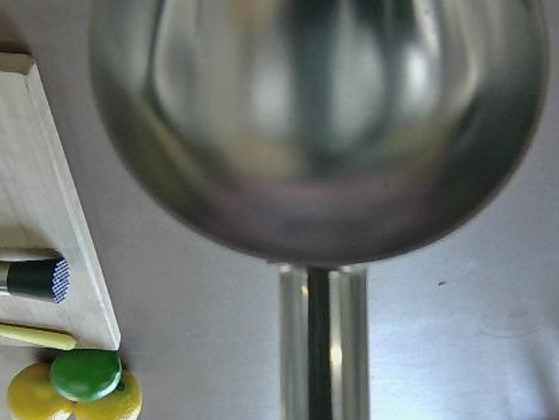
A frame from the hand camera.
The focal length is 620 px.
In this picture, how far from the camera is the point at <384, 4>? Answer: 10 cm.
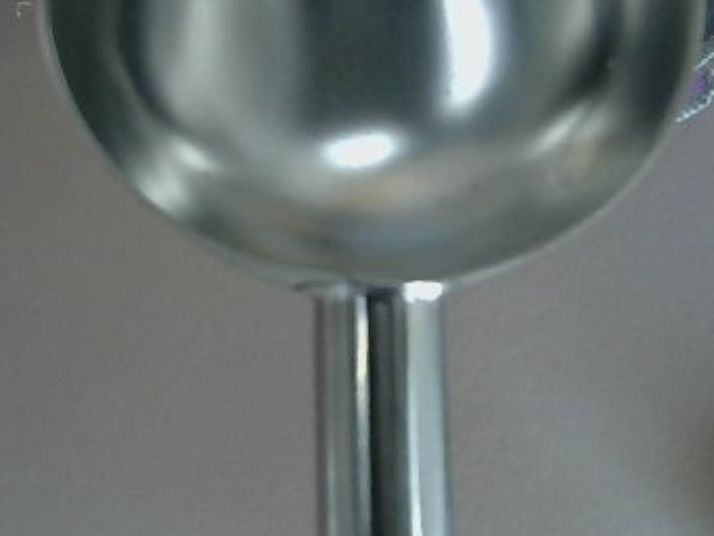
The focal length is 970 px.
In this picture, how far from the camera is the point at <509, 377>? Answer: 37 cm.
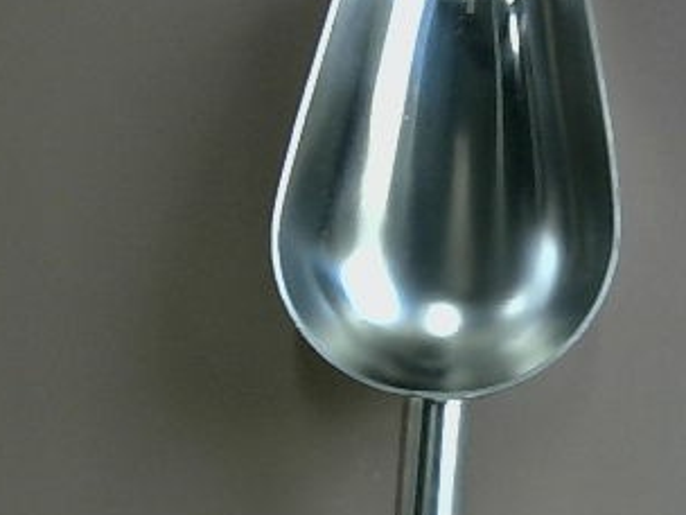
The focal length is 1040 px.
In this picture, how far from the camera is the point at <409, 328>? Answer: 28 cm.
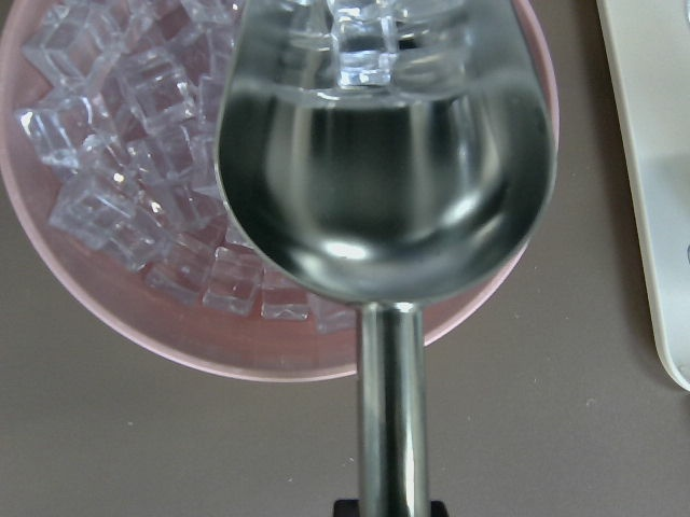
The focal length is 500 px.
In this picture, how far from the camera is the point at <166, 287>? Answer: 22 cm.
